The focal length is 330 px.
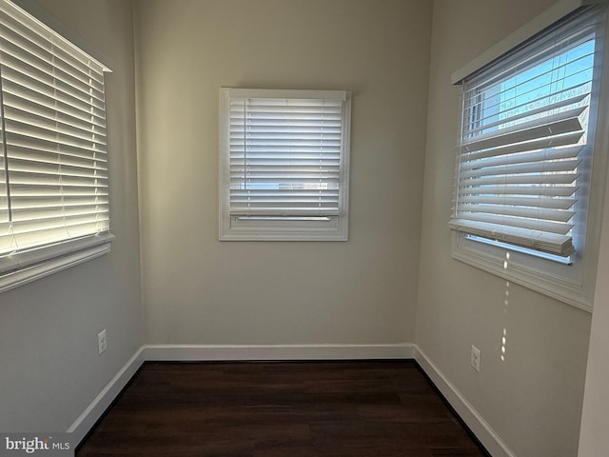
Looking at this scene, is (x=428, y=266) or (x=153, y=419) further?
(x=428, y=266)

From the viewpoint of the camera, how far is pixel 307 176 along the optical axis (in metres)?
2.39

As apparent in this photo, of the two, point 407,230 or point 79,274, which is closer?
point 79,274

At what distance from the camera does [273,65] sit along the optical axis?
2326 millimetres

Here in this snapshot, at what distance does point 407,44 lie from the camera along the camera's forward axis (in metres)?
2.36

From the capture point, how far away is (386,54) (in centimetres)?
236

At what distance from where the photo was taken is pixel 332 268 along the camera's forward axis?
8.21 ft

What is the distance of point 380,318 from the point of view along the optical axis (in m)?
2.56

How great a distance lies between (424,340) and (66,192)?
7.85 feet

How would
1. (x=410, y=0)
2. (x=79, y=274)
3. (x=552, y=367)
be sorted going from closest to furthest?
(x=552, y=367) < (x=79, y=274) < (x=410, y=0)

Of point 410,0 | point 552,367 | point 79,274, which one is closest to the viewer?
point 552,367

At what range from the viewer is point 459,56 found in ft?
6.55

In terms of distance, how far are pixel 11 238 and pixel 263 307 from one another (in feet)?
5.22

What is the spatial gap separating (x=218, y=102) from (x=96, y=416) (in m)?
2.06

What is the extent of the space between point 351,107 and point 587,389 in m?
2.06

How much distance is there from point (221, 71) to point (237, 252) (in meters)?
1.28

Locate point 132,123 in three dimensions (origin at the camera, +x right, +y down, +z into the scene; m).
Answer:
(-1.17, -0.71, 2.24)

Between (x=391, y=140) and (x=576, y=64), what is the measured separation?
1.25m

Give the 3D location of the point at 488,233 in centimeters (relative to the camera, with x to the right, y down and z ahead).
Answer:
(89, 3, 160)

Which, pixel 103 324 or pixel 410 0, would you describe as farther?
pixel 410 0

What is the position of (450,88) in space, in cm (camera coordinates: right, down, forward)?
(92, -89, 209)

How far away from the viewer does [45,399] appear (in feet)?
4.68

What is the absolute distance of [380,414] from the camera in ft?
6.42
